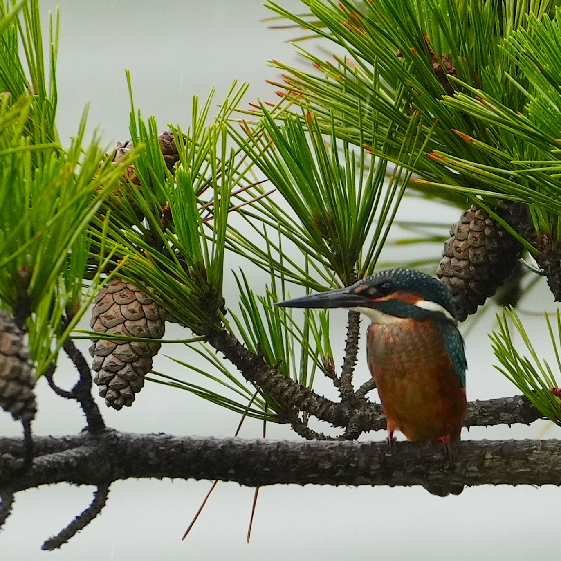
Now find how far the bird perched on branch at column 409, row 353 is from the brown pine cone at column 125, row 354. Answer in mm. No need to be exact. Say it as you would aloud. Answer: one hundred seven millimetres
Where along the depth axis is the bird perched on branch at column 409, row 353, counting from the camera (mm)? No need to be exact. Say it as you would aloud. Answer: four hundred seventy-six millimetres
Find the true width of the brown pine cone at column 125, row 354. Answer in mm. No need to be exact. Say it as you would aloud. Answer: twenty-four millimetres
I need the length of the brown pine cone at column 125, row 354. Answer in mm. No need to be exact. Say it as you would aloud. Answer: forty-seven millimetres
